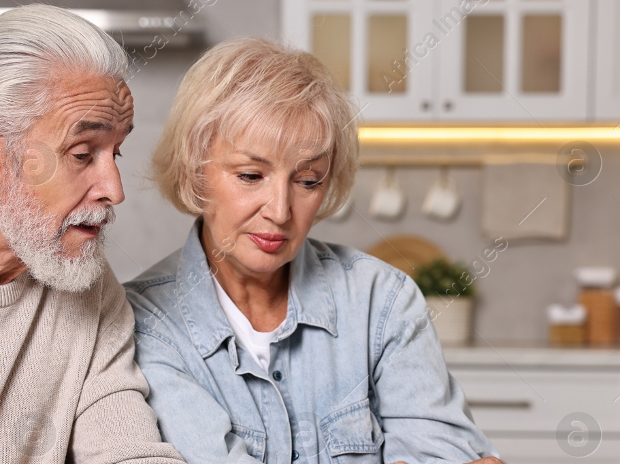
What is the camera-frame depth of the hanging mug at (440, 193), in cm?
372.1
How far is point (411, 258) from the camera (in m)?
3.678
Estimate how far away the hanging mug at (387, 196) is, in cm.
371.1
